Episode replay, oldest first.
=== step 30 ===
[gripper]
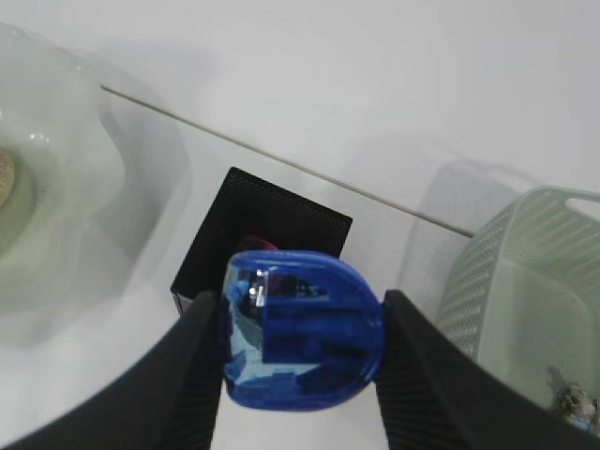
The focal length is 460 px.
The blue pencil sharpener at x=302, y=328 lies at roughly 10.8 centimeters from the camera.
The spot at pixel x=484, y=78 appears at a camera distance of 44.5 centimeters.
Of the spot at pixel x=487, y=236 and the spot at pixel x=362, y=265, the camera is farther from the spot at pixel x=362, y=265.
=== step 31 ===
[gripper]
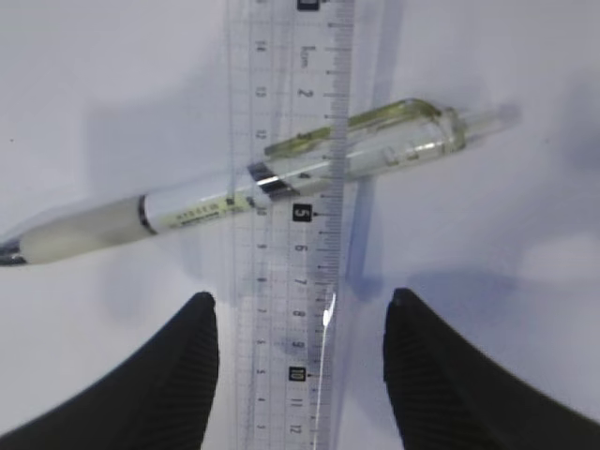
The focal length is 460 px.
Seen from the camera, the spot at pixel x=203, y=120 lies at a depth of 12.6 centimeters.
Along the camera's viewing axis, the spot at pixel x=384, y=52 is 11.7 centimeters out.
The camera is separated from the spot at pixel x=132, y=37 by 12.3 centimeters.
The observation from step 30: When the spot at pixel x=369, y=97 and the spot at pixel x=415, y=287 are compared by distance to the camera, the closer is the spot at pixel x=415, y=287.
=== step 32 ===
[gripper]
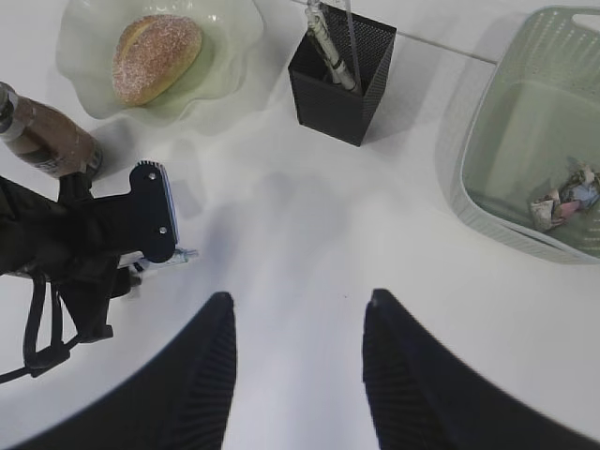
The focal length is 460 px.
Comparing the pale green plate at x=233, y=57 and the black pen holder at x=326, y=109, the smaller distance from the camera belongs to the black pen holder.
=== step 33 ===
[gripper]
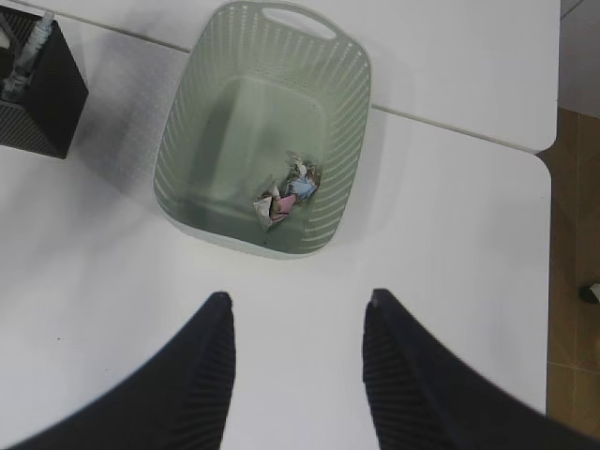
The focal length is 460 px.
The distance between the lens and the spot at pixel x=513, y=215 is 50.1 centimeters.
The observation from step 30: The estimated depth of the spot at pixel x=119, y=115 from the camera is 36.2 centimeters.
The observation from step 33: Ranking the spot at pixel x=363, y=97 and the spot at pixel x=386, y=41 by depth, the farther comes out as the spot at pixel x=386, y=41.
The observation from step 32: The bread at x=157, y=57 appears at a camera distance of 46.8 centimeters.
